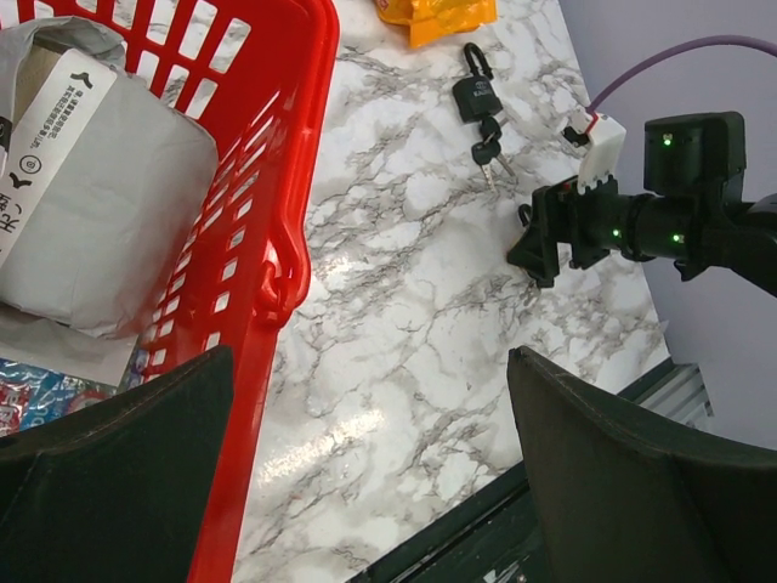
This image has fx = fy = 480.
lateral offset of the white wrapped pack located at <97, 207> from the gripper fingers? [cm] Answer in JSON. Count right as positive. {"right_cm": -12.4}
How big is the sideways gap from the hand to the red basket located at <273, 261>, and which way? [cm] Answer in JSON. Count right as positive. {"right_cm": -4.1}
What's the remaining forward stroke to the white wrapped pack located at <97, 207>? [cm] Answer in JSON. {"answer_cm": 8.4}
